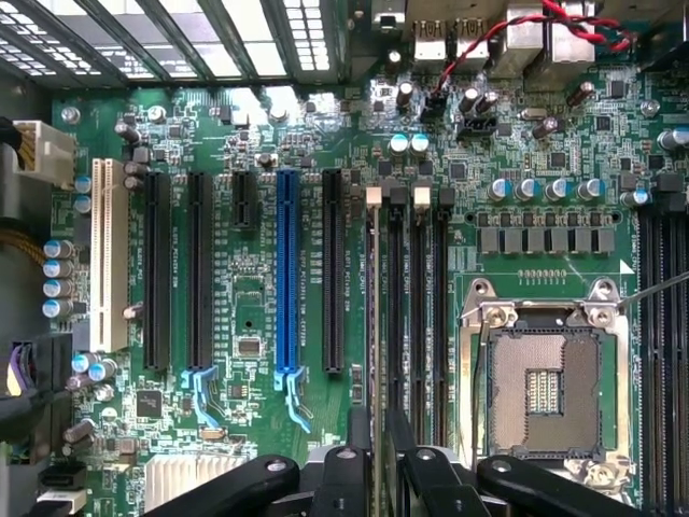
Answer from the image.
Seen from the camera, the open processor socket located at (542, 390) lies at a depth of 7.5 in.
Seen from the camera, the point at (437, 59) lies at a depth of 7.2 in.
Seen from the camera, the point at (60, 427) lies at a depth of 7.5 in.
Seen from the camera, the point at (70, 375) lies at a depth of 7.8 in.
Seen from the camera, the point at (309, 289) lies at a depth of 7.7 in.
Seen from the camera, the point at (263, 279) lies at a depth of 7.8 in.
